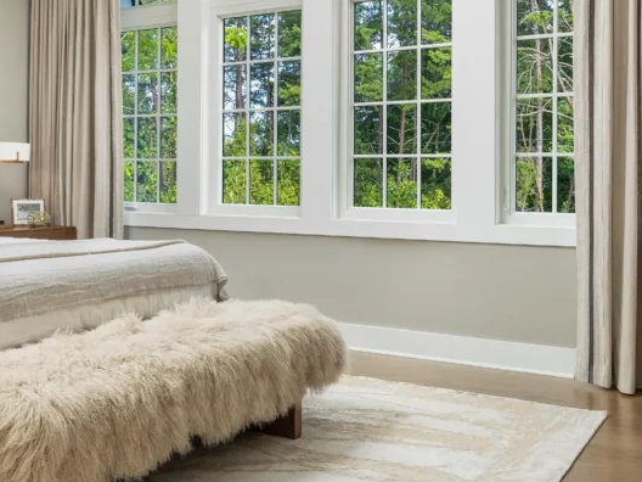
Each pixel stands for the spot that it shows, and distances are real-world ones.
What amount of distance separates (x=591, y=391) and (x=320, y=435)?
1.43 metres

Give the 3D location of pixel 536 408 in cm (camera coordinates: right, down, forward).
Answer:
(85, 67, 359)

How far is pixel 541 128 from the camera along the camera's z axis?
430 centimetres

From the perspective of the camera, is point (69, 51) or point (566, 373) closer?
point (566, 373)

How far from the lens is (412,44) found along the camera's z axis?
4.56m

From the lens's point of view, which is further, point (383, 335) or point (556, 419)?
point (383, 335)

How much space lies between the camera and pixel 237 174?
510 centimetres

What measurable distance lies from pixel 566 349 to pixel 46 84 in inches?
139

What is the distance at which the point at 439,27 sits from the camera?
448 centimetres

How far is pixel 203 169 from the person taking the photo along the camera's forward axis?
5094 millimetres

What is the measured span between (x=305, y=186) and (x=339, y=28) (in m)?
0.91

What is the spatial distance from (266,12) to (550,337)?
2.40m

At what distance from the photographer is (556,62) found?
4.25 m

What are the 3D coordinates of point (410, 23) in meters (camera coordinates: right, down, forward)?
(0.48, -1.18, 4.55)

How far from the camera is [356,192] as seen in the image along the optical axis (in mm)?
4753

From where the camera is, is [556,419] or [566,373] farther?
[566,373]

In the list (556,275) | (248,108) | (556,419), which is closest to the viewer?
(556,419)

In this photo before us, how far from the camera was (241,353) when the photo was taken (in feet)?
8.50

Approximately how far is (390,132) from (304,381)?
207cm

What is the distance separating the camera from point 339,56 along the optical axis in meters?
4.65

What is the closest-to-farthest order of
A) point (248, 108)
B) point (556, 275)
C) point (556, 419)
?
point (556, 419)
point (556, 275)
point (248, 108)

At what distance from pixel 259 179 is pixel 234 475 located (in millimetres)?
2614

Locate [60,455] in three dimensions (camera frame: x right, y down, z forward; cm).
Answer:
(-60, 49, 189)
